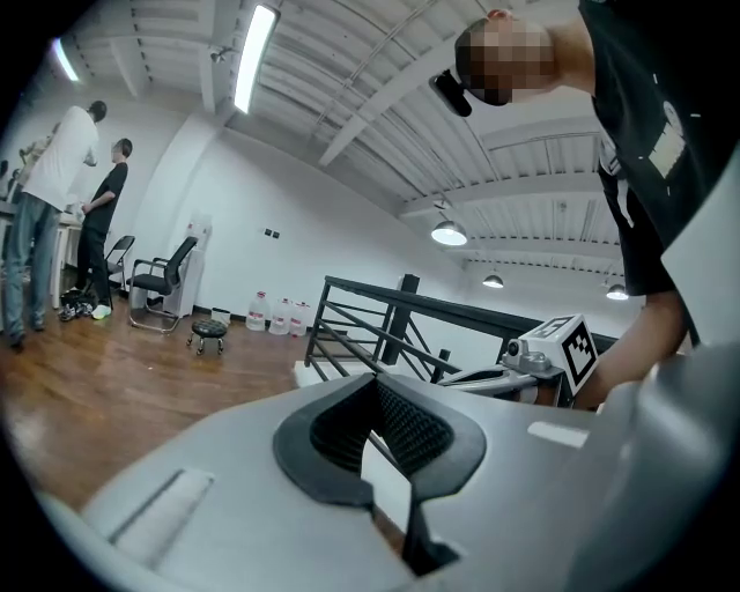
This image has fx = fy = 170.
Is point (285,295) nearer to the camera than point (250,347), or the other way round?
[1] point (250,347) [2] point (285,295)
[1] point (250,347)
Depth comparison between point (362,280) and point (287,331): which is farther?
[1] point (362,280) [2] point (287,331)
[1] point (362,280)
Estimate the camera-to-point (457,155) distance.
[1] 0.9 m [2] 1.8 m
[2] 1.8 m
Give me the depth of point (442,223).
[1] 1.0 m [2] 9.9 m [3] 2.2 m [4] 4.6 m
[3] 2.2 m
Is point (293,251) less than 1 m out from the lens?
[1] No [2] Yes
[1] No
